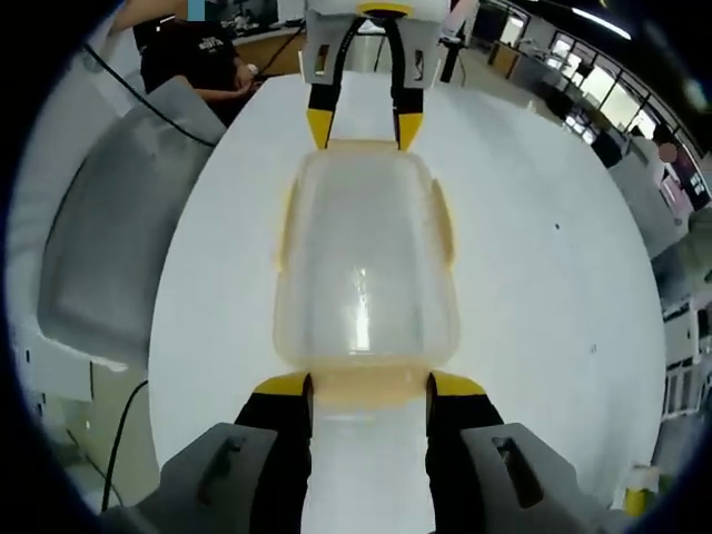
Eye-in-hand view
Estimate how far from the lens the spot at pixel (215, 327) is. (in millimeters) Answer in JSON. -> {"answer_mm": 205}
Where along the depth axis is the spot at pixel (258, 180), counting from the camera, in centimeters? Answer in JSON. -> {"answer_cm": 28.4}
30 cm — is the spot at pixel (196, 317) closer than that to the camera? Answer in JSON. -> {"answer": true}
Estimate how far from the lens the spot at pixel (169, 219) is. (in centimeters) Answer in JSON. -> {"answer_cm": 27.1}
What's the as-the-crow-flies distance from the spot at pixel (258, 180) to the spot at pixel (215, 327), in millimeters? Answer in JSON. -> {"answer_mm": 200}
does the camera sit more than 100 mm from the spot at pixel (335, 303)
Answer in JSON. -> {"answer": true}
